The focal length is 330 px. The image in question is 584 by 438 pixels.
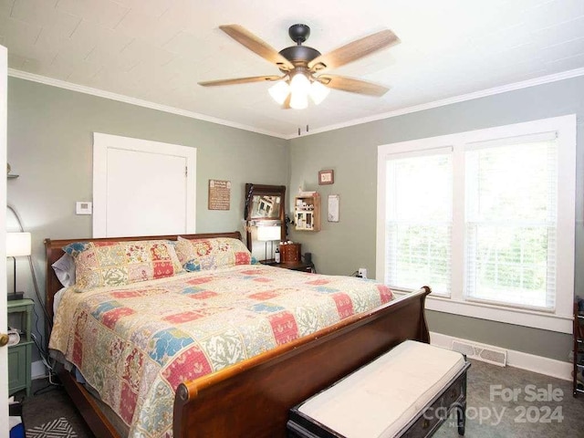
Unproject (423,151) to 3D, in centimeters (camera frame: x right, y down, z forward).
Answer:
(143, -74, 360)

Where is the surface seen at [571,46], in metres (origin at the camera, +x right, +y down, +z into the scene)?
(1.98, -1.22, 2.34)

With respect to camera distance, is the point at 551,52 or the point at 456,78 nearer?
the point at 551,52

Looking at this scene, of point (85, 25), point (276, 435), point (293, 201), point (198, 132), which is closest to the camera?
point (276, 435)

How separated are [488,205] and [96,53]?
11.8ft

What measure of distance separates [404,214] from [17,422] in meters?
3.61

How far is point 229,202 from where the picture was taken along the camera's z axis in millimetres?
4242

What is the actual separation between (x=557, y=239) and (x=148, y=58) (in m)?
3.63

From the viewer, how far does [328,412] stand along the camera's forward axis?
4.94ft

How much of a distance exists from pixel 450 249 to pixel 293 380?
2.49 m

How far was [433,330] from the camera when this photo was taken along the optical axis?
3527 millimetres

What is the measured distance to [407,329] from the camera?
8.37ft

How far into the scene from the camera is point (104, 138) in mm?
3188

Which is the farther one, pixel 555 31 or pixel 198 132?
pixel 198 132

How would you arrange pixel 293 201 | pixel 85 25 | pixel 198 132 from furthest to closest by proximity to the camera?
pixel 293 201, pixel 198 132, pixel 85 25

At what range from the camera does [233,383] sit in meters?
1.29

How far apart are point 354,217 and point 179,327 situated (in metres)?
2.98

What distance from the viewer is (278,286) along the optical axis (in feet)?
8.25

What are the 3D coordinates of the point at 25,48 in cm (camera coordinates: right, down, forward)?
(-191, -122, 237)

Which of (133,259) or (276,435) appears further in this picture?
(133,259)

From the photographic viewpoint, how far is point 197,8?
1908mm

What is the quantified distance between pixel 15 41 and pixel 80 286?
5.78 ft

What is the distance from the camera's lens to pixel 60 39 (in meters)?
2.26
